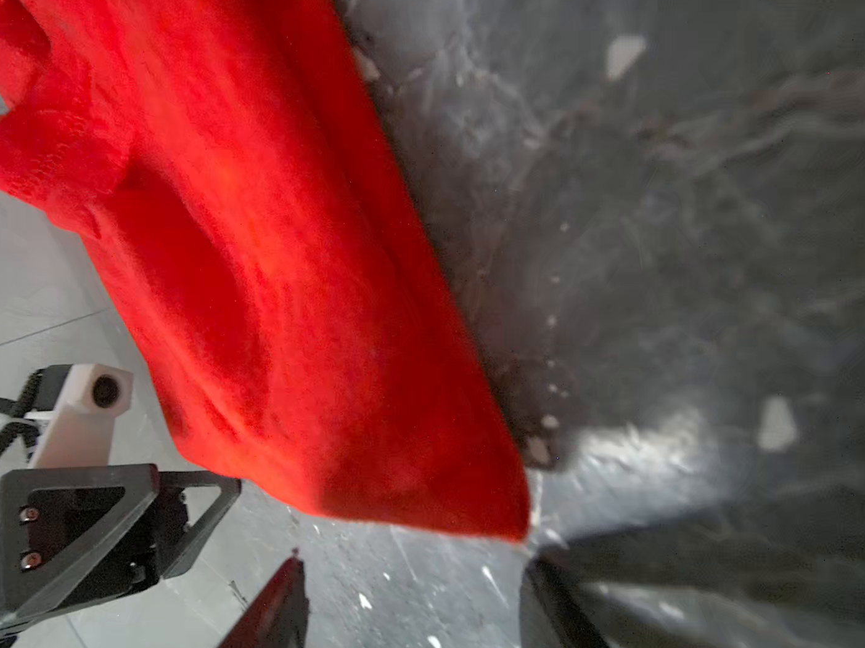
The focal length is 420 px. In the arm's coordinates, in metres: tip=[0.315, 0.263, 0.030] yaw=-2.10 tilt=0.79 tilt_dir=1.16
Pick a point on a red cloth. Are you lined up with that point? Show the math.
Red cloth: pixel (188, 134)
Going straight down, the gripper lands at: (467, 520)
Error right in the picture ≈ -0.068 m
Error up in the picture ≈ 0.081 m
Picture right, in the arm's axes = (cos(yaw), sin(yaw)) = (cos(-2.10), sin(-2.10)) = (-0.505, -0.863)
Picture up, in the arm's axes = (-sin(yaw), cos(yaw)) = (0.863, -0.505)
Move = error right × picture right + error up × picture up = -0.068 × (-0.505, -0.863) + 0.081 × (0.863, -0.505) = (0.104, 0.018) m
Goal = tip + move = (0.315, 0.263) + (0.104, 0.018) = (0.419, 0.281) m
Distance to move = √(0.104² + 0.018²) = 0.106 m
Lined up (within 0.02 m)? 0.106 ≥ 0.02, so no
